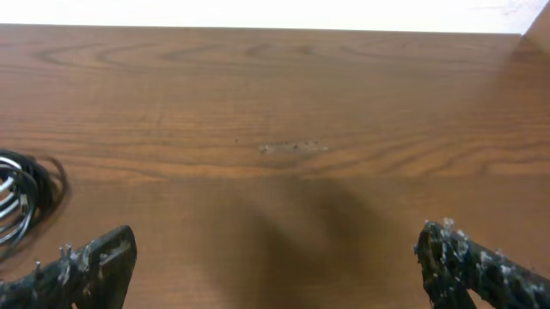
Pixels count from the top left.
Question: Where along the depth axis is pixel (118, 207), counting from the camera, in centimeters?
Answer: 27.3 cm.

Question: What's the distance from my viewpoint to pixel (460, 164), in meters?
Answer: 0.331 m.

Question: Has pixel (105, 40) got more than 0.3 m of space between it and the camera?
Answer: Yep.

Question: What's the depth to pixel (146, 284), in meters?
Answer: 0.229 m.

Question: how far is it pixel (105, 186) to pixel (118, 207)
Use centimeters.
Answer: 3.2 cm.

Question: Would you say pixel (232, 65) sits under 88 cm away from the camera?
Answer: Yep.

